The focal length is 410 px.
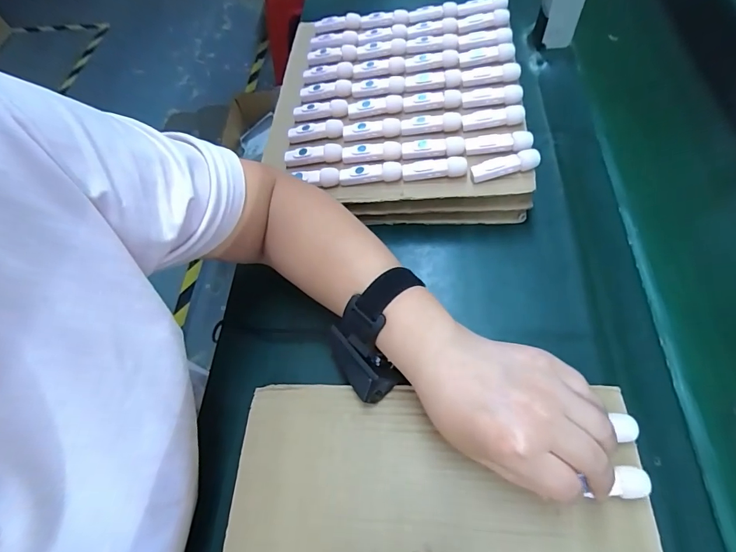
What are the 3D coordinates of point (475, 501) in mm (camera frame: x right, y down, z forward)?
(77, 161, 295)

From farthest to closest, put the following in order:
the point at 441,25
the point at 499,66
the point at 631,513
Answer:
1. the point at 441,25
2. the point at 499,66
3. the point at 631,513

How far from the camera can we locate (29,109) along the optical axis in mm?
204

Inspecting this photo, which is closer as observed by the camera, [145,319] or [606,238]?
[145,319]

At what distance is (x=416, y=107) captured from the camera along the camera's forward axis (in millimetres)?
477

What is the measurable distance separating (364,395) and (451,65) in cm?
40.1

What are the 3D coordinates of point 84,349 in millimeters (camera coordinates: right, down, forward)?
(-152, 39, 222)

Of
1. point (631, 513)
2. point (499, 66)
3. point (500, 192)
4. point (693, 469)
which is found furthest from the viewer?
point (499, 66)

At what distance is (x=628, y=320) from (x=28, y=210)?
1.460 feet

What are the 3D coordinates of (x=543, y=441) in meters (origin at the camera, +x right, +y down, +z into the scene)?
(0.099, 0.093, 0.232)

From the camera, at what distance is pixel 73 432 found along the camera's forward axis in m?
0.224

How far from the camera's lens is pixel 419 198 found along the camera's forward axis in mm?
420

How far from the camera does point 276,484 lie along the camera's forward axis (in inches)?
12.33

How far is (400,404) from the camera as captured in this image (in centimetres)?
33.6

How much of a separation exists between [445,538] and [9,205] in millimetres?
322

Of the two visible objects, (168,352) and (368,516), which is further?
(368,516)

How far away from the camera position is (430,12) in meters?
0.548

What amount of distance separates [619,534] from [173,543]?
0.289m

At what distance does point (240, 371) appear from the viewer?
0.393m

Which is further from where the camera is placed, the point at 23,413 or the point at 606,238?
the point at 606,238

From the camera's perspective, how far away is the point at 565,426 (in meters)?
0.237

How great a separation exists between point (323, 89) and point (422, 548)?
479 millimetres

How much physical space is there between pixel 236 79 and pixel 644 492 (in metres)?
2.010
